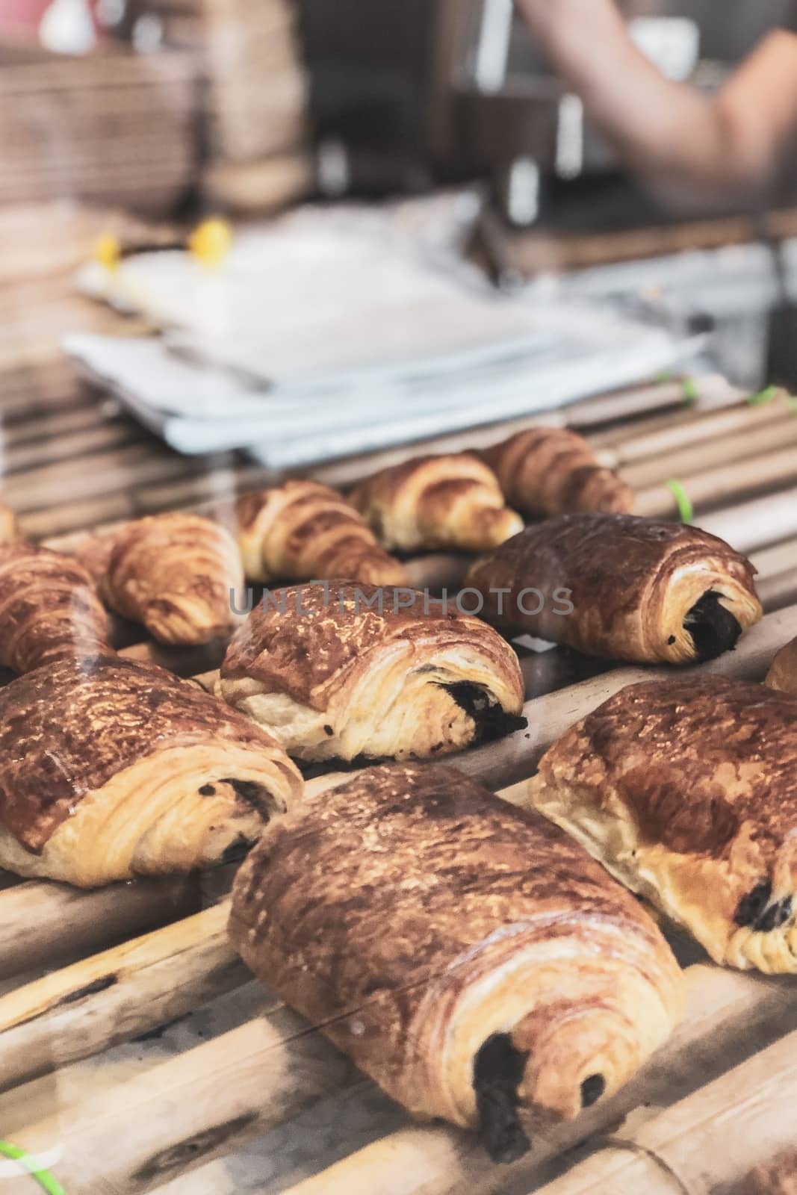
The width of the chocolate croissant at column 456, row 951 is 67 mm.
